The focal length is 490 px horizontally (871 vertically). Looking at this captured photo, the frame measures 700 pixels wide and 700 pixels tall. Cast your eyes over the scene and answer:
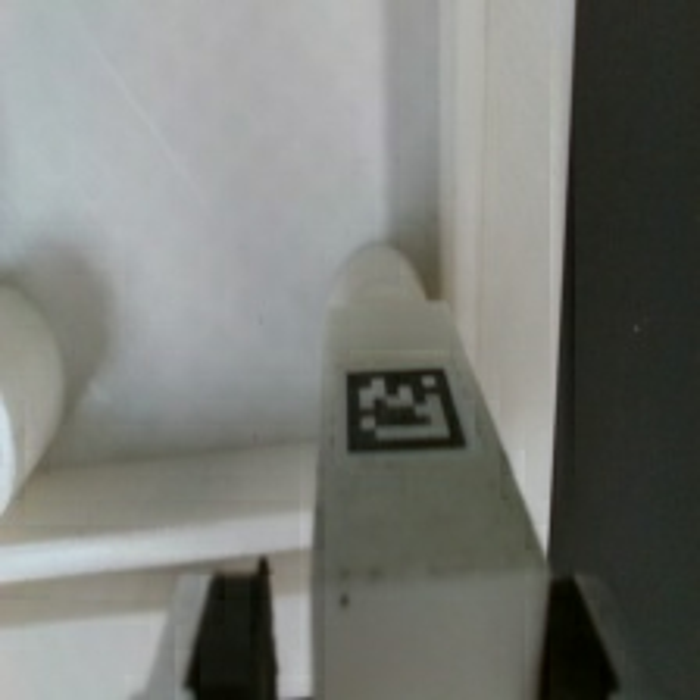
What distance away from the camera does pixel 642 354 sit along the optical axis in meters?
0.167

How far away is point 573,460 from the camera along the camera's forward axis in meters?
0.173

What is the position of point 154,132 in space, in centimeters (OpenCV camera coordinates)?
(-5.9, -3.5, 14.6)

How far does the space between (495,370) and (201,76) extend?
0.314 ft

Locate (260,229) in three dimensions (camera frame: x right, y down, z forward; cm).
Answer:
(-2.9, -2.0, 15.2)

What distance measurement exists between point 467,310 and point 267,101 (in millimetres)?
67

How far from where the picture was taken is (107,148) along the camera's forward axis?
14.6cm

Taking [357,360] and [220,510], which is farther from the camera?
[220,510]

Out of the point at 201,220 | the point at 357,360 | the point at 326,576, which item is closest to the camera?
the point at 326,576

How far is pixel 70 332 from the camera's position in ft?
0.511

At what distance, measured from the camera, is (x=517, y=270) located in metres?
0.129

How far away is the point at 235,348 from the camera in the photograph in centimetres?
15.9

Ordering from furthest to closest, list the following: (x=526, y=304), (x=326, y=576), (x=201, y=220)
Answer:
(x=201, y=220) → (x=526, y=304) → (x=326, y=576)

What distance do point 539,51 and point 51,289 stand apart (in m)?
0.145

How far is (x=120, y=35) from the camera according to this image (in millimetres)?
140

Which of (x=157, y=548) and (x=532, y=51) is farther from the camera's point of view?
(x=157, y=548)

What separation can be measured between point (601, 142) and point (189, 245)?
0.128 meters

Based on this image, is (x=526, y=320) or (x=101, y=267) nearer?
(x=526, y=320)

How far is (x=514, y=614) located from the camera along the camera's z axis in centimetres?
6.9

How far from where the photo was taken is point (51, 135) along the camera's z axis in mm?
145

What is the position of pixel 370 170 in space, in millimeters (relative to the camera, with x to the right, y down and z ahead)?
(5, -30, 150)

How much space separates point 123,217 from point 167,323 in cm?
2.2
